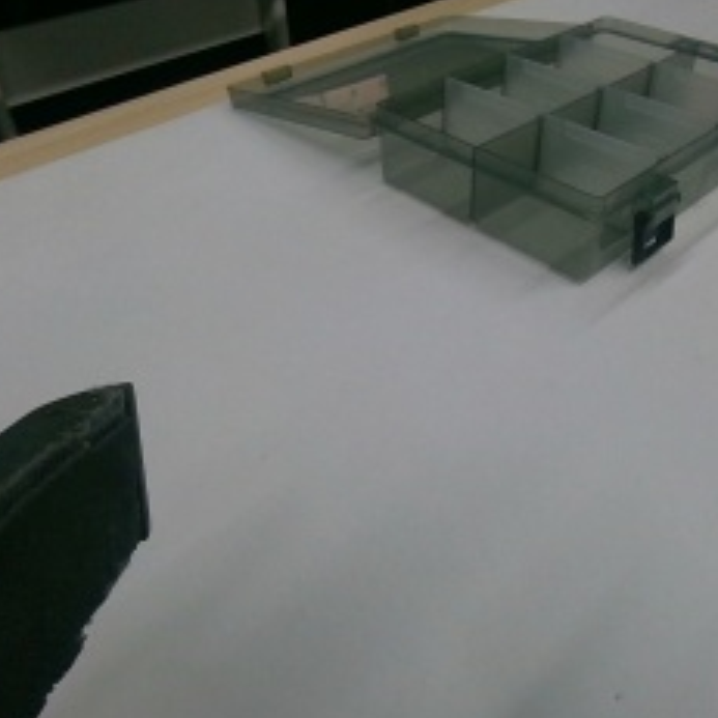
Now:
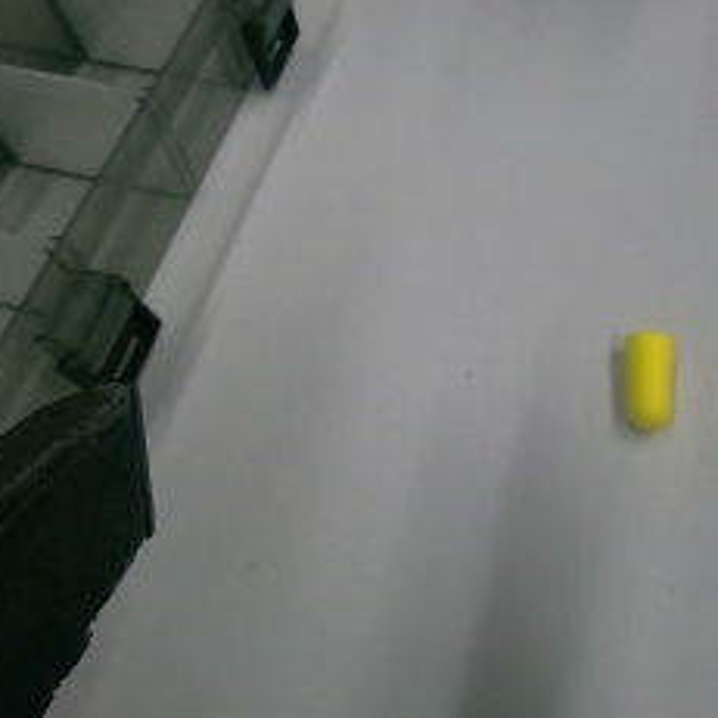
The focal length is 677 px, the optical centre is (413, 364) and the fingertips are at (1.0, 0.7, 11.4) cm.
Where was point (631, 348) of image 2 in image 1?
out of view
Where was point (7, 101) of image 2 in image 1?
[622, 116]
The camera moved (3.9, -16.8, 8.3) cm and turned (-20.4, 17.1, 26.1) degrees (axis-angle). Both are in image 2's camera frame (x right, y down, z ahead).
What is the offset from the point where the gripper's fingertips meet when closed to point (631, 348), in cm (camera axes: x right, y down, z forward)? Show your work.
Match in image 1: out of view, so can't triangulate
Depth ≈ 17.6 cm
Right of the camera = (x − centre x) × depth / focal length = (631 − 413) × 17.6 / 677 = 5.7 cm
Down from the camera = (y − centre y) × depth / focal length = (348 − 364) × 17.6 / 677 = -0.4 cm
From the fingertips = (right, down, depth) − fingertips = (5.7, -0.4, 17.6) − (1.0, 0.7, 11.4) = (4.7, -1.1, 6.2) cm
Would closing now pinch that exact spot? no
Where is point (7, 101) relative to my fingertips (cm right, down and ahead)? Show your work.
Match in image 1: (622, 116)
Lens distortion: small
With the camera's turn undone = (622, 116) rotated by (20.4, -17.1, -26.1) degrees = (223, -236)
Parallax in y = -236 − 101 = -337 px
Pixels from centre = -236 − 364 = -600 px
Depth = (focal length × move down − pixels from centre × move ahead) / parallax = (677 × (-16.8) − (-600) × 8.3) / (-337) = (-11373.6 − (-4980)) / (-337) = -6393.6 / (-337) = 19.0 cm
Right of the camera ≈ -11.5 cm
Down from the camera ≈ -7.5 cm
From the fingertips = (right, down, depth) − fingertips = (-11.5, -7.5, 19.0) − (1.0, 0.7, 11.4) = (-12.5, -8.2, 7.6) cm
Would closing now pinch that exact spot? no
